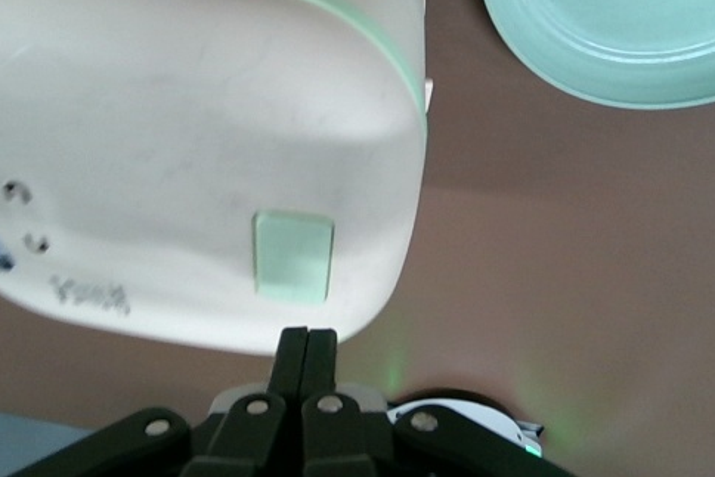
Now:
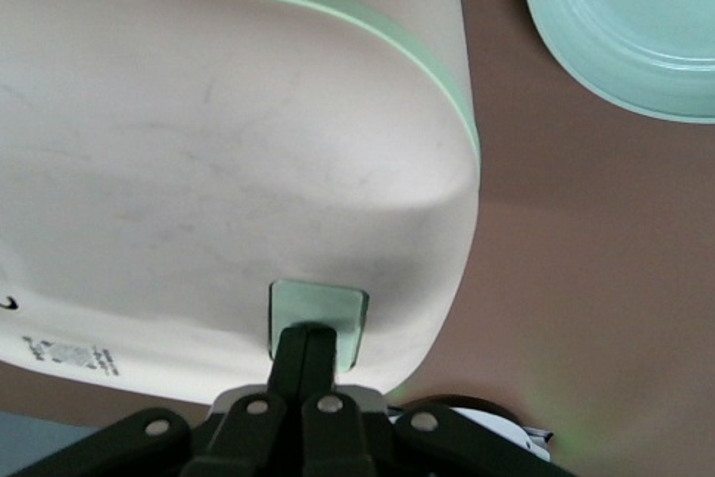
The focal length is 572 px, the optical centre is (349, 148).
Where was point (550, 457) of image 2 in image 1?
[541, 450]
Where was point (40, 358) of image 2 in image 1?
[63, 300]
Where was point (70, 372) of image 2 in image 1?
[87, 316]
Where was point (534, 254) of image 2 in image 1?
[511, 242]
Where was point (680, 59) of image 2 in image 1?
[626, 53]
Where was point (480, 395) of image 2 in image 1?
[472, 387]
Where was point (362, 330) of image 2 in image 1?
[331, 260]
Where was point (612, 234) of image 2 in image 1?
[582, 220]
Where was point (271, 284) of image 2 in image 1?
[254, 215]
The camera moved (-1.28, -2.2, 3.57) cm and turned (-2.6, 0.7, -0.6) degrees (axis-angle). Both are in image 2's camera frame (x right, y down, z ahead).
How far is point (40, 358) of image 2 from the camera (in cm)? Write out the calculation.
Same point in image 1: (63, 300)
Lens distortion: small
With the camera's turn undone = (63, 300) rotated by (2.6, -0.7, 0.6) degrees = (56, 270)
Disparity in y = 270 - 358 = -88 px
Pixels from centre = 270 - 148 = 122 px
Depth = (focal length * move down - pixels from centre * move ahead) / disparity = (572 * (-2.2) - 122 * 3.57) / (-88) = (-1258.4 - 435.54) / (-88) = -1693.94 / (-88) = 19.2 cm
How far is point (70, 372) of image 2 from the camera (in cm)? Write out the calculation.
Same point in image 1: (87, 316)
Lens distortion: small
With the camera's turn undone = (87, 316) rotated by (2.6, -0.7, 0.6) degrees = (80, 286)
Disparity in y = 286 - 372 = -86 px
Pixels from centre = 286 - 148 = 138 px
Depth = (focal length * move down - pixels from centre * move ahead) / disparity = (572 * (-2.2) - 138 * 3.57) / (-86) = (-1258.4 - 492.66) / (-86) = -1751.06 / (-86) = 20.4 cm
